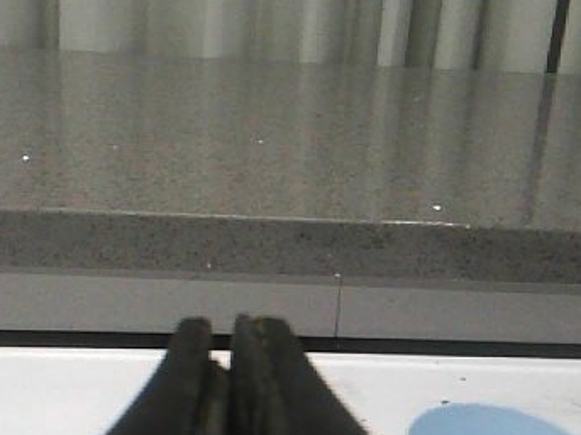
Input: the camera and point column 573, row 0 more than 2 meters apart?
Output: no
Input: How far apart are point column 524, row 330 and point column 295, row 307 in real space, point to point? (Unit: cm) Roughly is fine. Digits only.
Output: 16
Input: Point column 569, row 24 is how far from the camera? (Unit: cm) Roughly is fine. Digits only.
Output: 117
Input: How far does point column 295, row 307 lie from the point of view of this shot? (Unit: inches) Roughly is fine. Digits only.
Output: 22
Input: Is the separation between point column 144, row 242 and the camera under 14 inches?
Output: no
